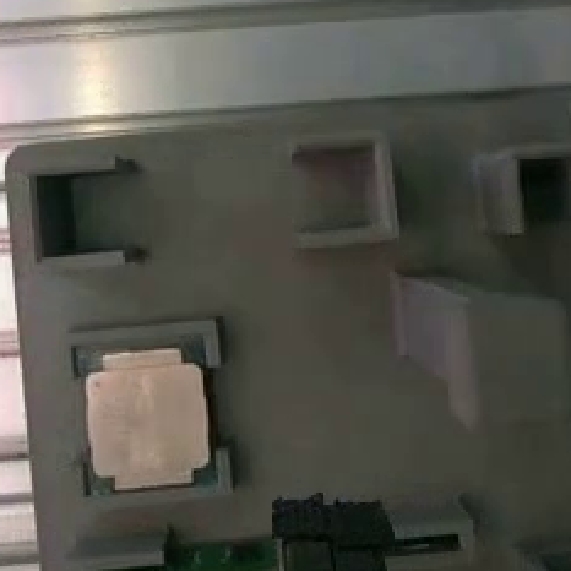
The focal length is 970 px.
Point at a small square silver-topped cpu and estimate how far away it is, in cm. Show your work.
Pixel: (150, 439)
Opposite edges: (140, 352), (154, 486)
Size in the image = √((154 − 140)² + (486 − 352)²) = 135 px
True size ≈ 4.9 cm
Depth = focal length × true size / size in the image = 970 × 4.9 / 135 = 35.2 cm
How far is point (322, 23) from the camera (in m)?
0.377
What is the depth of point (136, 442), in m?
0.349
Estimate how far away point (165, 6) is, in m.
0.375
